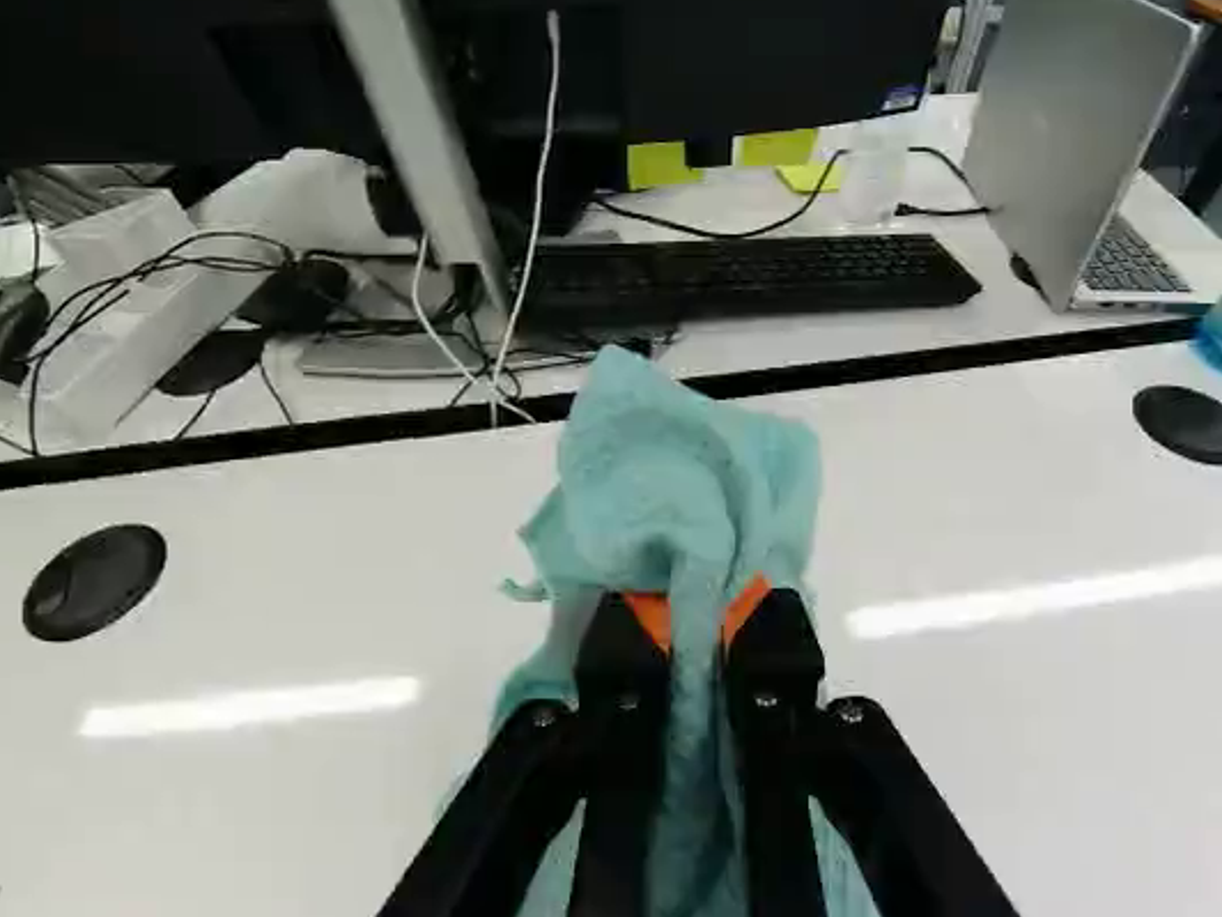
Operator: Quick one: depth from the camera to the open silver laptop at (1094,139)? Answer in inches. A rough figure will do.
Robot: approx. 18in
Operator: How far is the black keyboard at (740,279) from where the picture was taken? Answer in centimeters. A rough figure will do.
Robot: approx. 52cm
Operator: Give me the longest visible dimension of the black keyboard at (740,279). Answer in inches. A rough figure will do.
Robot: approx. 16in
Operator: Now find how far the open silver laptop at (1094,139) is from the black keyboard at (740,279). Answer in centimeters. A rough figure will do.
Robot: approx. 32cm
